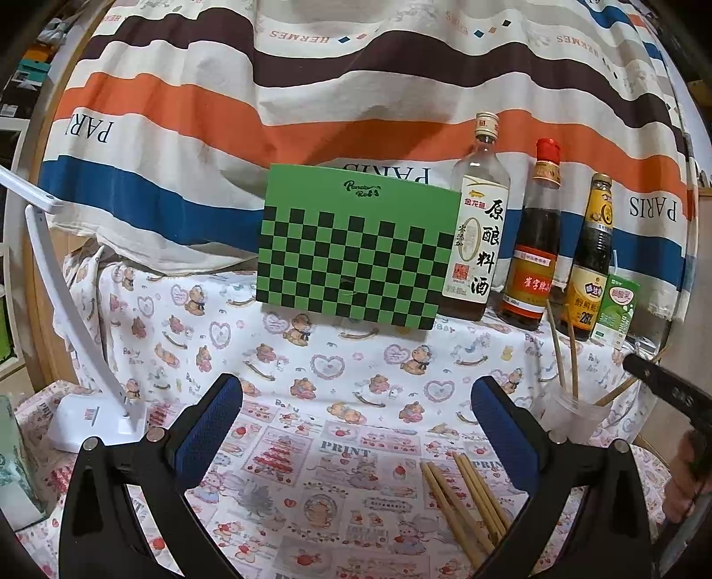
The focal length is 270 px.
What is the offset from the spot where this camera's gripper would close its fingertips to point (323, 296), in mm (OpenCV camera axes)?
(-28, -35, 119)

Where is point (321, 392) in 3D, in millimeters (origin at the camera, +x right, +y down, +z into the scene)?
(-38, 109, 299)

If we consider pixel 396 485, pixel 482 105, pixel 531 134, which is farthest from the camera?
pixel 482 105

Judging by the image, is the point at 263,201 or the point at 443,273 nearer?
the point at 443,273

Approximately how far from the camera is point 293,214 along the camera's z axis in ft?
0.753

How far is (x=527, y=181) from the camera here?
282 millimetres

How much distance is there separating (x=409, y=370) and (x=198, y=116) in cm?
38.1

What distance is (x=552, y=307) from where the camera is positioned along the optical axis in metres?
0.351

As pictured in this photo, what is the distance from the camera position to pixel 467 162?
26.3cm

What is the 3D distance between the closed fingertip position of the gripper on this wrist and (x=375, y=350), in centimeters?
15.6

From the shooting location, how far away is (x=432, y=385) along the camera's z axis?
0.294 meters

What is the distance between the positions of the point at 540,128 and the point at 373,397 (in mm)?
446

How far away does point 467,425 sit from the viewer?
0.308 metres

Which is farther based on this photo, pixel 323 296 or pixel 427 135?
pixel 427 135

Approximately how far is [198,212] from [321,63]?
0.239m

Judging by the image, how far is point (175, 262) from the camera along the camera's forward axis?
28.3cm

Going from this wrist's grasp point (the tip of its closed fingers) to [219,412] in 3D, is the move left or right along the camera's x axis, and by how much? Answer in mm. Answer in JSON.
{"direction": "left", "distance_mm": 49}

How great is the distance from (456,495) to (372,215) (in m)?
0.282

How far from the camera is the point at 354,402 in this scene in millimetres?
303

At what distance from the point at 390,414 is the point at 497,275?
0.225 metres

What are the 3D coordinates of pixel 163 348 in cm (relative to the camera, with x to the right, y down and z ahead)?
(-26.2, 7.0, 30.4)

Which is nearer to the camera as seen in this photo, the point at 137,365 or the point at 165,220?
the point at 165,220

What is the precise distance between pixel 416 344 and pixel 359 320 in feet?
0.219

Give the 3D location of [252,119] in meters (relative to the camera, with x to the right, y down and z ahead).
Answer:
(-0.121, -0.210, 0.257)

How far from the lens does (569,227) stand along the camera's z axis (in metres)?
0.291

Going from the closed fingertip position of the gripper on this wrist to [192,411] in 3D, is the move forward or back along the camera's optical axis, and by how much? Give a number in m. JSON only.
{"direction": "back", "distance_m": 0.054}

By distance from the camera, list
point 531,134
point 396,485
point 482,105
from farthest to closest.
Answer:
1. point 482,105
2. point 531,134
3. point 396,485
